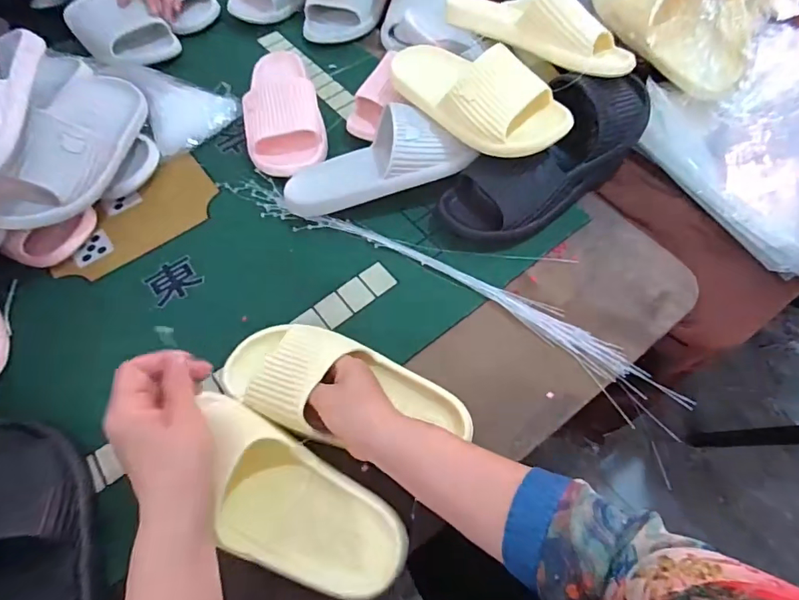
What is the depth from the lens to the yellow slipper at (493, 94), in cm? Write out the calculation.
Opposite edges: (412, 46), (548, 148)
Real size across the view: about 19.5 cm
Size in pixels = sqrt((548 - 412)^2 + (148 - 46)^2) = 170 px
Focal length: about 470 px
Distance from the camera = focal length * real size / size in pixels = 470 * 19.5 / 170 = 53.9 cm
